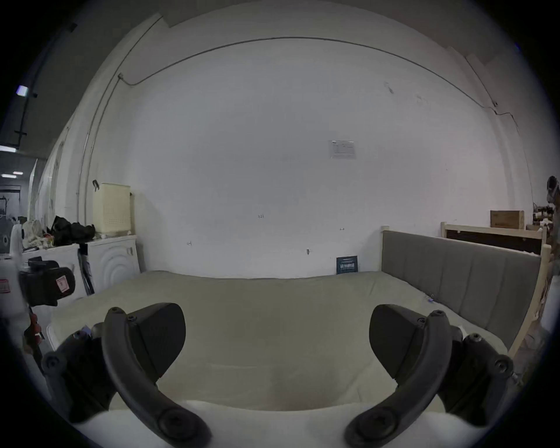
<question>Tell me the distance from the viewpoint to the spot at pixel 164,258. No need to be exact.</question>
<answer>About 1.3 meters</answer>
<question>Report the depth value at the spot at pixel 158,242. No need to be exact.</question>
<answer>About 1.3 meters</answer>
<question>Quick one: depth of the spot at pixel 216,202? No need to be exact.</question>
<answer>About 1.3 meters</answer>
<question>How far into the scene is the spot at pixel 341,186, counting from the camera? No need to be exact.</question>
<answer>About 1.2 meters</answer>
<question>How far is the spot at pixel 258,204 from where the picture was taken? No need to be exact.</question>
<answer>About 1.2 meters</answer>
